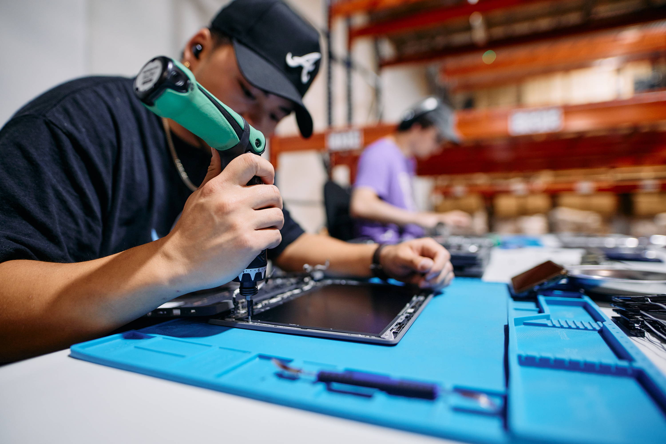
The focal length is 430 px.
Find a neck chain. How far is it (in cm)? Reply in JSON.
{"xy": [176, 157], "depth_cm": 80.0}
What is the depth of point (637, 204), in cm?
246.0
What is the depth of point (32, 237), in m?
0.566
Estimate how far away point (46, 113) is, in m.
0.622
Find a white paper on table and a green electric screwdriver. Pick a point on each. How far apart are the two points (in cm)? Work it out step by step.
White paper on table: at (527, 260), depth: about 108.4 cm
Green electric screwdriver: at (208, 126), depth: about 49.1 cm
Offset across the image: about 67.0 cm
Depth offset = 108.4 - 49.1 = 59.3 cm
Distance = sqrt(offset across the image^2 + depth offset^2) = sqrt(67.0^2 + 59.3^2) = 89.5 cm
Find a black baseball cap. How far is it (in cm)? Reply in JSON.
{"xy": [433, 117], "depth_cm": 167.7}
